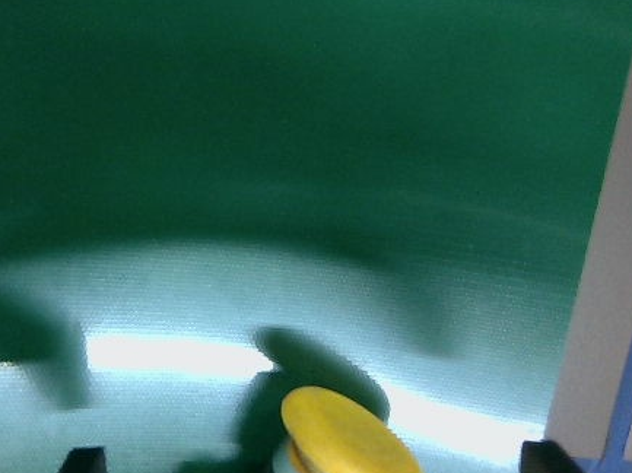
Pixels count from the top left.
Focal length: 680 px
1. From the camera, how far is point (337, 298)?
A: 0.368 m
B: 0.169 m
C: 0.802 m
B
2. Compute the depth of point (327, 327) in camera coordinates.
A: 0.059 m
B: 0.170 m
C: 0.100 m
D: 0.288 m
B
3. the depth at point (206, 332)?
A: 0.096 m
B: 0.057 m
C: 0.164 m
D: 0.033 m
C
